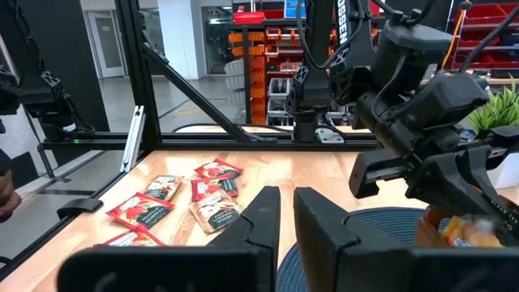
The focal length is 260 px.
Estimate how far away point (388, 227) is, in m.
0.343
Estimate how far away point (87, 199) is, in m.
0.419
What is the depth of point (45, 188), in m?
2.140
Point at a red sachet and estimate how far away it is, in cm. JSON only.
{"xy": [216, 169], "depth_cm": 50.5}
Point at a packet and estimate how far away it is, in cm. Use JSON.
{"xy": [143, 209], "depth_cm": 39.2}
